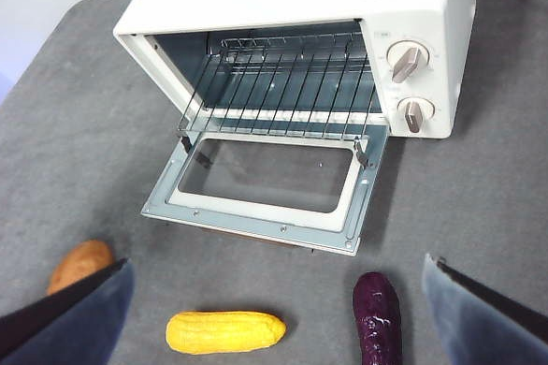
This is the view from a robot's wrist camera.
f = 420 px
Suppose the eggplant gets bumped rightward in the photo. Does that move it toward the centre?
no
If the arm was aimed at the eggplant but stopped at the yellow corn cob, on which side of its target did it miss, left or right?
left
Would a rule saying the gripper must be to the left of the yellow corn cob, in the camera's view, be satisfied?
no
